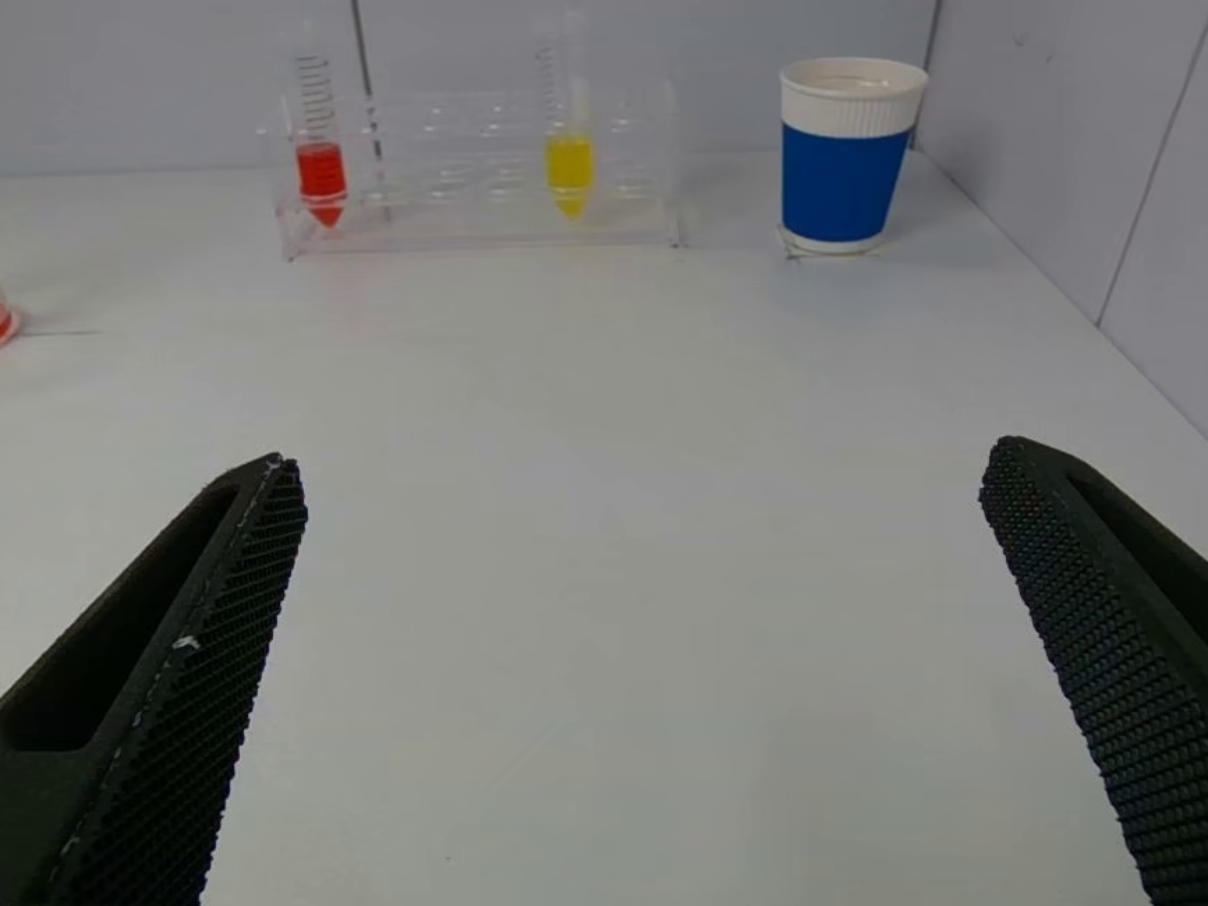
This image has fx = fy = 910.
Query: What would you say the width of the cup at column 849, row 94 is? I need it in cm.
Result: Best guess: 6.3 cm.
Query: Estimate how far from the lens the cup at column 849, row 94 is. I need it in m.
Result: Depth: 0.459 m.
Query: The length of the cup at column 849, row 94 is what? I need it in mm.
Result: I'd say 110 mm.
